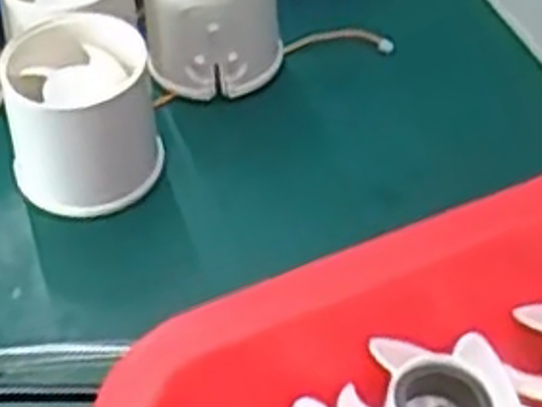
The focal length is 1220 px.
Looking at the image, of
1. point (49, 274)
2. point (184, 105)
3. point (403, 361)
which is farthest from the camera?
point (184, 105)

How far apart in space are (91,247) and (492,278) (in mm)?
182

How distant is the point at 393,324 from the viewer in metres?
0.295

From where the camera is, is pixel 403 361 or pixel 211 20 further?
pixel 211 20

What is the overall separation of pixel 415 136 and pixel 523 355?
0.628 ft

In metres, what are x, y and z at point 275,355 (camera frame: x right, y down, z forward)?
(0.001, 0.035, 0.285)

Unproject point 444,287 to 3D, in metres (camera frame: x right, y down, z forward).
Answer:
(0.042, 0.020, 0.300)

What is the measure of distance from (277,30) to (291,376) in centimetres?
22.7

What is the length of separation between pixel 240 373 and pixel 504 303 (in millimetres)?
68

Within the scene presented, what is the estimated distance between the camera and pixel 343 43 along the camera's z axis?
499 mm

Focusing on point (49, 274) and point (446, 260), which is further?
point (49, 274)

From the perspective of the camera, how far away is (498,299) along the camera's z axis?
11.91 inches

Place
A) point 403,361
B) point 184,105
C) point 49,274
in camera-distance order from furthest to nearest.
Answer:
point 184,105, point 49,274, point 403,361

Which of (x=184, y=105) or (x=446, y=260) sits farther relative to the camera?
(x=184, y=105)

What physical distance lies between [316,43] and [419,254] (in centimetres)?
21.6

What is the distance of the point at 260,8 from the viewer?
1.533 feet

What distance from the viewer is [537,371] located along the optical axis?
0.303m

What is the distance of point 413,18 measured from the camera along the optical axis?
50.9cm

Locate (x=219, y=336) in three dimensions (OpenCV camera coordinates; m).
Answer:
(-0.012, 0.031, 0.283)

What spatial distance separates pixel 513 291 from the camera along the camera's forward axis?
0.304 m

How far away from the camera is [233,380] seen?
0.282m

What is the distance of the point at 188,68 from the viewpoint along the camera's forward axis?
474 mm
